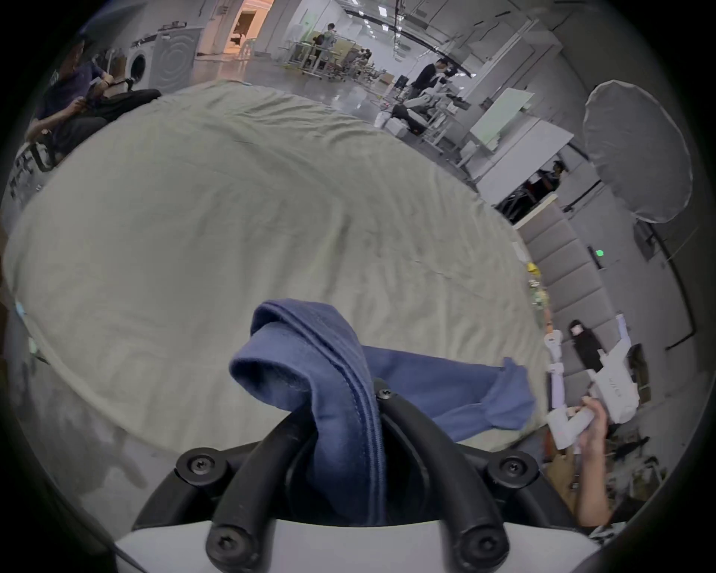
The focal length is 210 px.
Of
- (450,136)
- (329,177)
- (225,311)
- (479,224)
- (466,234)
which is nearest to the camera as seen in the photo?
(225,311)

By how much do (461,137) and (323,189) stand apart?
5340 mm

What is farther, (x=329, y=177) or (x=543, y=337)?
(x=543, y=337)

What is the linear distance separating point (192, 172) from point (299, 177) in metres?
0.210

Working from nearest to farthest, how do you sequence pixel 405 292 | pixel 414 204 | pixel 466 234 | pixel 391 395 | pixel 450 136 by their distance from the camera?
pixel 391 395
pixel 405 292
pixel 414 204
pixel 466 234
pixel 450 136

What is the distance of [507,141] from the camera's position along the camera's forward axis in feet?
7.924

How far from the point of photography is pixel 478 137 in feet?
9.402

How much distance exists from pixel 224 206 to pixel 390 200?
36.2 cm

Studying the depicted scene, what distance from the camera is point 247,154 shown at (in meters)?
0.342

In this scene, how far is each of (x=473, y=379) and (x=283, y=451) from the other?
0.392 meters

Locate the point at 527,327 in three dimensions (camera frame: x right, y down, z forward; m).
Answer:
(0.592, 0.139, 0.583)

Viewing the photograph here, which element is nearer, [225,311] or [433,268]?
[225,311]

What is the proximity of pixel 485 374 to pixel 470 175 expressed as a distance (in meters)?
4.054

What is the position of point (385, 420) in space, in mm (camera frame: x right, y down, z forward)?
(11, 53, 74)

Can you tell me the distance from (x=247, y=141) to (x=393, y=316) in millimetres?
482

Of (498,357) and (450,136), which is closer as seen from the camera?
(498,357)

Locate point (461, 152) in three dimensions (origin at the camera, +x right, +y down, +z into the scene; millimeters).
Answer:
(2360, -3082, 3842)

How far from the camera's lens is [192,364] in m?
0.169

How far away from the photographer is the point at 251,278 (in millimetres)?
245

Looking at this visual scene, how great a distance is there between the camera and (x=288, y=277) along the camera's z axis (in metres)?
0.271

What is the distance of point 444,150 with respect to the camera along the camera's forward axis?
3.518 m

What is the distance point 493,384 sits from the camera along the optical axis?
1.195 ft

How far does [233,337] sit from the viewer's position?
20.4 cm
